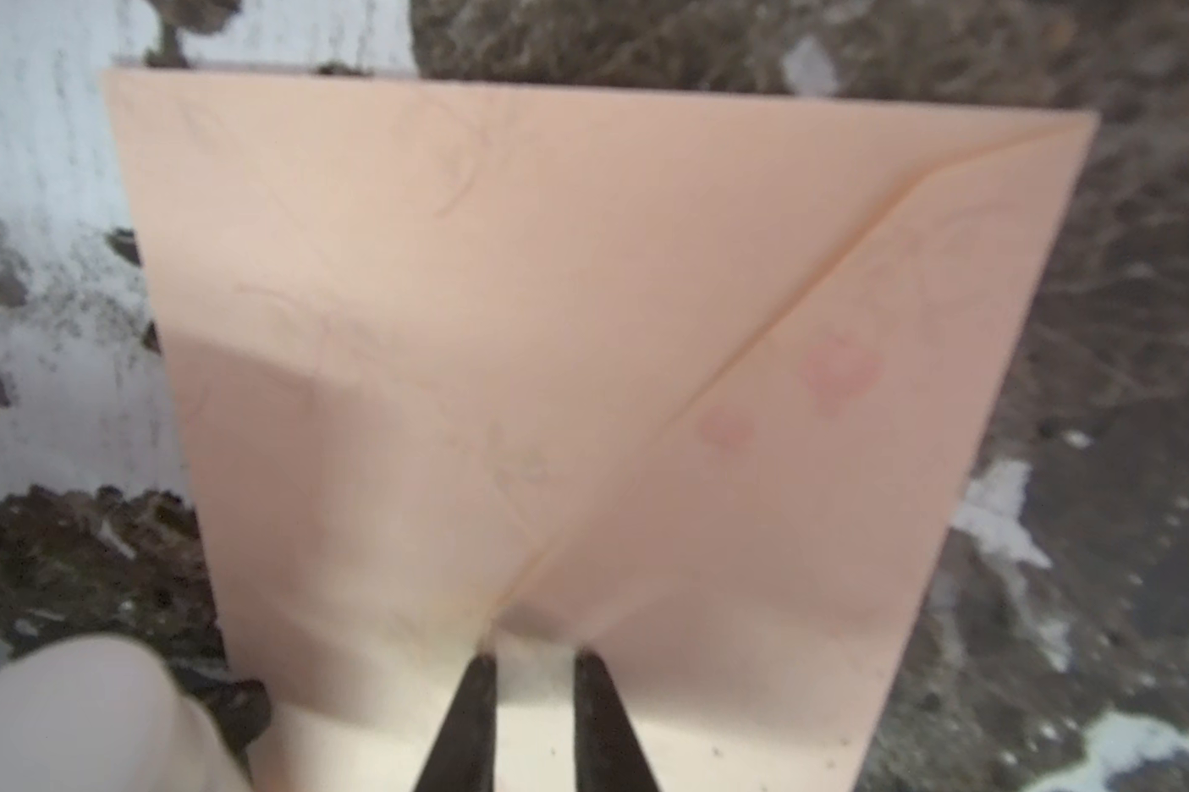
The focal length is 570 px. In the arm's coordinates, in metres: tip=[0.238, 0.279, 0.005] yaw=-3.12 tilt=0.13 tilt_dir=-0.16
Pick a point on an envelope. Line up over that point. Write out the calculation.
Envelope: at (591, 351)
Where the gripper would land: (526, 641)
Gap right in the image ≈ 0.009 m
Gap up in the image ≈ 0.051 m
Image right, in the arm's axes = (cos(yaw), sin(yaw)) = (cos(-3.12), sin(-3.12)) = (-1.000, -0.022)
Image up, in the arm's axes = (-sin(yaw), cos(yaw)) = (0.022, -1.000)
Move = gap right × image right + gap up × image up = 0.009 × (-1.000, -0.022) + 0.051 × (0.022, -1.000) = (-0.008, -0.051) m
New position = tip + move = (0.238, 0.279) + (-0.008, -0.051) = (0.230, 0.228) m
Length of the move = √((-0.008)² + (-0.051)²) = 0.052 m
Already lined up (within 0.02 m)? 0.052 ≥ 0.02, so no
